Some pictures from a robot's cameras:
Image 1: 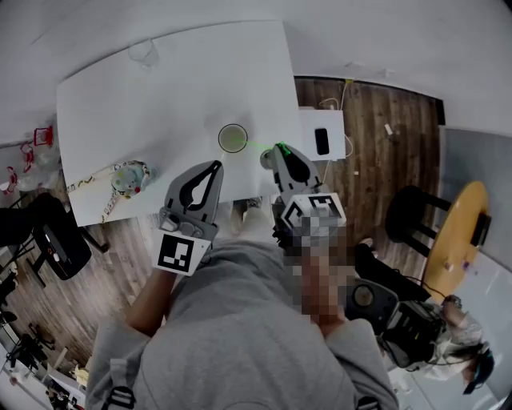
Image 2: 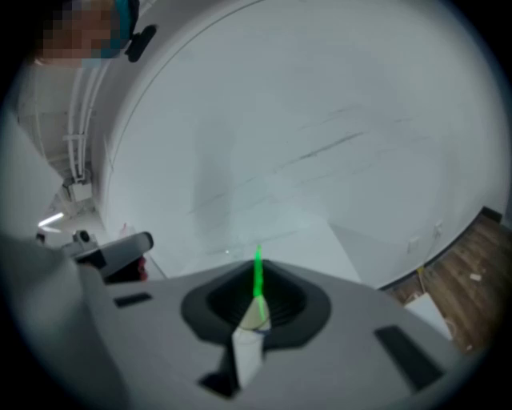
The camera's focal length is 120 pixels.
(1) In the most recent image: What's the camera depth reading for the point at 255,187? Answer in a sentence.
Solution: I'd estimate 53.8 centimeters.
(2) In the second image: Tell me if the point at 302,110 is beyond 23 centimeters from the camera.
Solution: yes
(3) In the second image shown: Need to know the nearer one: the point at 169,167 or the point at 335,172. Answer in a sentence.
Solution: It looks like the point at 335,172 is nearer.
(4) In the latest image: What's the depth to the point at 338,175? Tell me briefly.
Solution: 42.6 centimeters or so.
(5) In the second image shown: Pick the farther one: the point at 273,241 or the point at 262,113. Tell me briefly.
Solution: The point at 273,241, I'd say.
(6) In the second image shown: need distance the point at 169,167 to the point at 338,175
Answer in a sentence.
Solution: They're about 90.5 centimeters apart.
